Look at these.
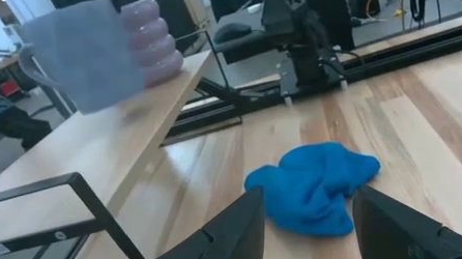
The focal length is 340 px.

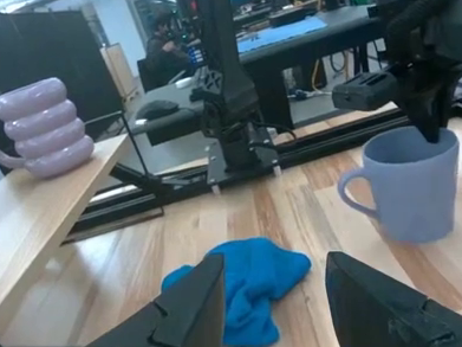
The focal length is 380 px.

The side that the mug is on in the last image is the right.
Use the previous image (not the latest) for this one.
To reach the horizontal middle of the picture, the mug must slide right.
